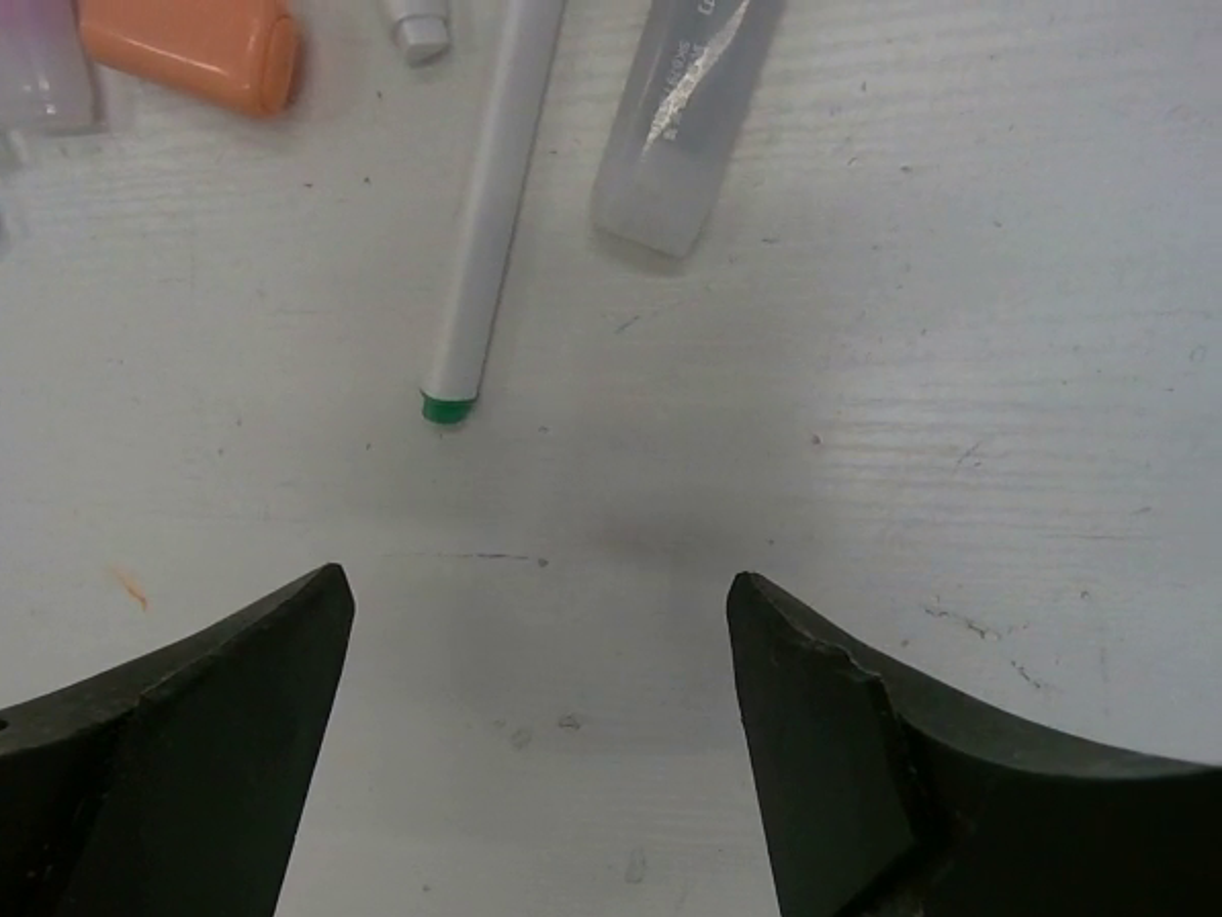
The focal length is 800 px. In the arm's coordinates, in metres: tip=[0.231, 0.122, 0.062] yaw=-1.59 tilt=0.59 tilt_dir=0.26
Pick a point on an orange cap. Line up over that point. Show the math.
Orange cap: at (228, 52)
Going straight down, the gripper lands at: (583, 506)
Error right in the picture ≈ -0.070 m
Error up in the picture ≈ 0.098 m
Picture right, in the arm's axes = (cos(yaw), sin(yaw)) = (cos(-1.59), sin(-1.59)) = (-0.019, -1.000)
Picture up, in the arm's axes = (-sin(yaw), cos(yaw)) = (1.000, -0.019)
Move = error right · picture right + error up · picture up = -0.070 · (-0.019, -1.000) + 0.098 · (1.000, -0.019) = (0.099, 0.068) m
Goal = tip + move = (0.231, 0.122) + (0.099, 0.068) = (0.330, 0.190) m
Length of the move = √(0.099² + 0.068²) = 0.120 m
Lined up to begin with (within 0.02 m)? 0.120 ≥ 0.02, so no
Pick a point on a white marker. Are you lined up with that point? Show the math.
White marker: at (477, 265)
Going straight down, the gripper lands at: (583, 506)
Error right in the picture ≈ -0.023 m
Error up in the picture ≈ 0.057 m
Picture right, in the arm's axes = (cos(yaw), sin(yaw)) = (cos(-1.59), sin(-1.59)) = (-0.019, -1.000)
Picture up, in the arm's axes = (-sin(yaw), cos(yaw)) = (1.000, -0.019)
Move = error right · picture right + error up · picture up = -0.023 · (-0.019, -1.000) + 0.057 · (1.000, -0.019) = (0.057, 0.022) m
Goal = tip + move = (0.231, 0.122) + (0.057, 0.022) = (0.288, 0.144) m
Length of the move = √(0.057² + 0.022²) = 0.061 m
Lined up (within 0.02 m)? 0.061 ≥ 0.02, so no
